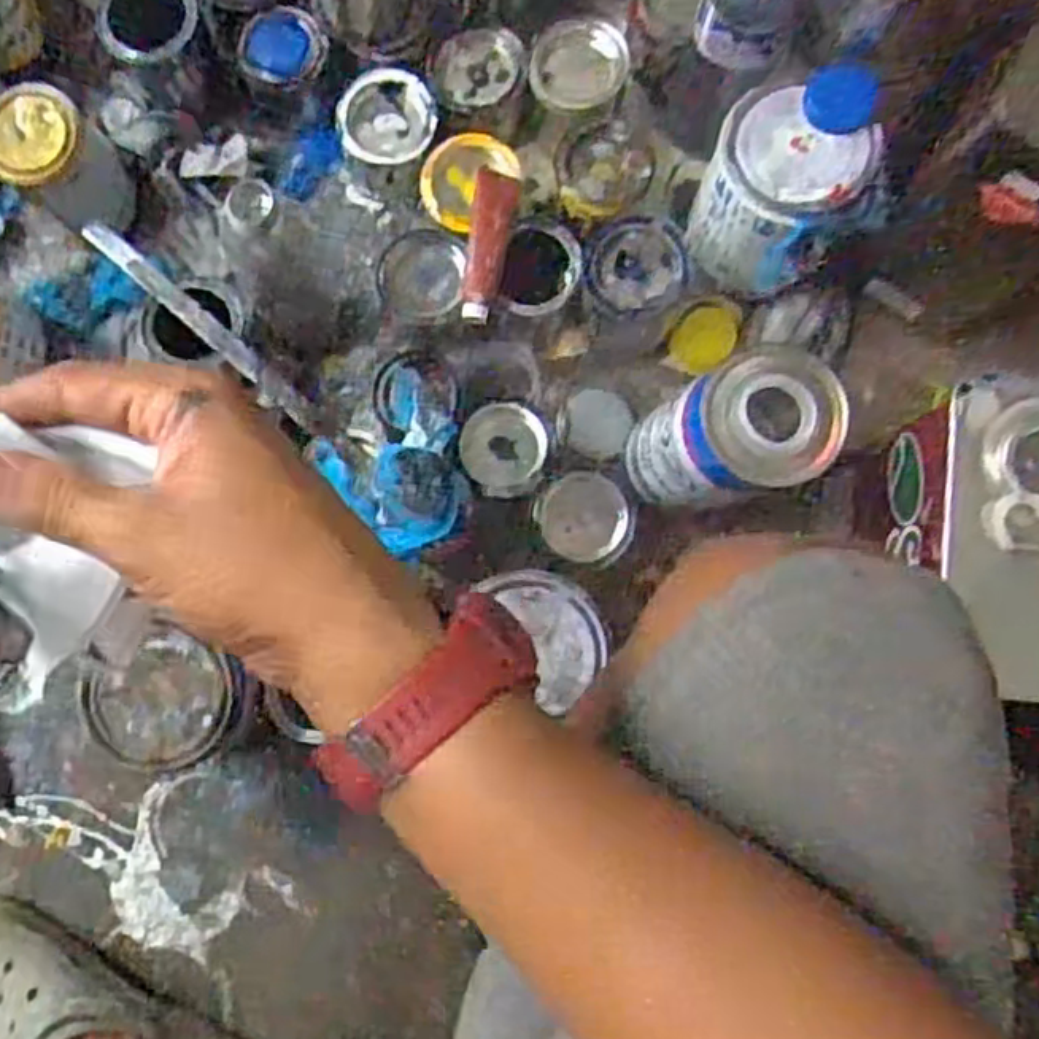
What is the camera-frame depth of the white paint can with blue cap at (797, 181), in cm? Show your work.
Edges: (779, 83), (779, 293)
Physical size parallel to the image plane ≈ 14.4 cm
Apparent size = 293 − 83 = 210 px
Focal length ≈ 1010 px
Distance from the camera = focal length × physical size / apparent size = 1010 × 14.4 / 210 = 69.3 cm
